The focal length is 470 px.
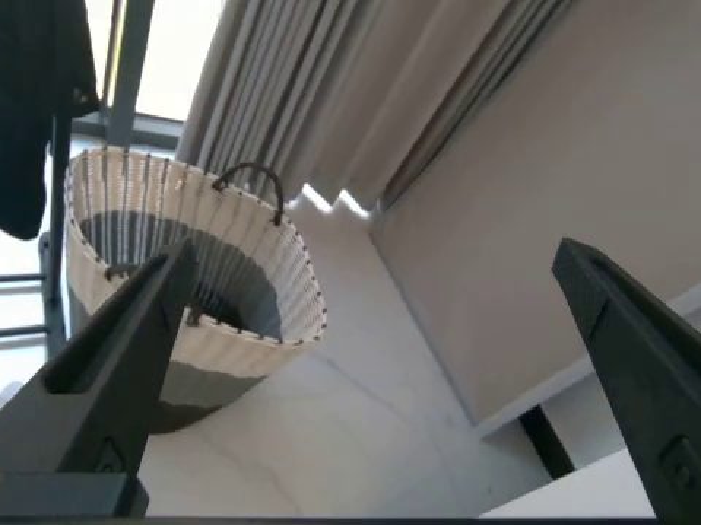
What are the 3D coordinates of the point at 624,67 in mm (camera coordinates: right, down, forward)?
(708, -506, 1232)

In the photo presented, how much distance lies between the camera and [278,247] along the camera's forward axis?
3.129 ft

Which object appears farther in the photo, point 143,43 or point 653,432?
point 143,43

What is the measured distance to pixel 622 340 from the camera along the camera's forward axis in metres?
0.15

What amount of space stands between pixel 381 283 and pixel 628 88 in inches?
35.90

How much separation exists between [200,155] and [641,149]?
3.892ft

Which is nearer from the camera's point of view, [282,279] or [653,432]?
[653,432]

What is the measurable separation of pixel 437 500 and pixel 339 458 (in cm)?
29.5

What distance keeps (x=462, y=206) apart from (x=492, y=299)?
32.9 centimetres

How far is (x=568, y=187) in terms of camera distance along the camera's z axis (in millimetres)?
1308

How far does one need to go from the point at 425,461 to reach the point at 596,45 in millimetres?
1232

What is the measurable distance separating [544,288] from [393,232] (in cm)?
62.1

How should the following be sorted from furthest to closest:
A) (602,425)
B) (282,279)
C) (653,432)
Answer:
1. (602,425)
2. (282,279)
3. (653,432)

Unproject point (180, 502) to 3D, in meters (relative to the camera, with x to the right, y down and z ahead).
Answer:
(-0.354, 0.499, 0.960)

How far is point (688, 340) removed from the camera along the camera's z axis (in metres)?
0.13

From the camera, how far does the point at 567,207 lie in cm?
130.5

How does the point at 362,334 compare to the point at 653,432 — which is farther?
the point at 362,334

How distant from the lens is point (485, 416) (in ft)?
4.67

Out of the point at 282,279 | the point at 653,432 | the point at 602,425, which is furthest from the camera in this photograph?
the point at 602,425

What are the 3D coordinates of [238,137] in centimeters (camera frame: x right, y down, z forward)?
(-33.0, -36.7, 137.4)

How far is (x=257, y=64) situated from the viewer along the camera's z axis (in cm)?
122.7

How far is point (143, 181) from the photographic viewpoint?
2.927ft

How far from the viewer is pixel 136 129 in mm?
1452
